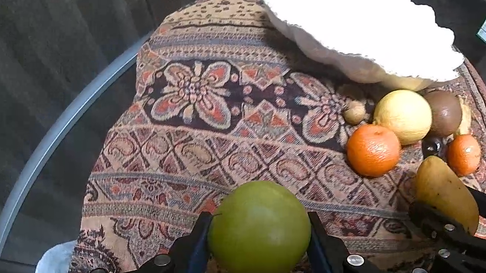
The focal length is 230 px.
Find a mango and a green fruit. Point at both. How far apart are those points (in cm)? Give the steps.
Mango: pixel (438, 188), depth ≈ 12.7 cm
Green fruit: pixel (259, 231), depth ≈ 8.8 cm
Gap across the image ≈ 13.2 cm
Depth gap = 12.7 − 8.8 = 3.9 cm
Straight-line distance = √(gap across the image² + depth gap²) = √(13.2² + 3.9²) = 13.8 cm
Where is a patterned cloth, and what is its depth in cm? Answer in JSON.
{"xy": [230, 105], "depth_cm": 21.5}
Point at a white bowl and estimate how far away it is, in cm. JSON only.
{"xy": [350, 22], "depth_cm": 28.3}
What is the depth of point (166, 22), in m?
0.29
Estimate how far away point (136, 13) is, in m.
0.30
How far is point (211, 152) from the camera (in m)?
0.20
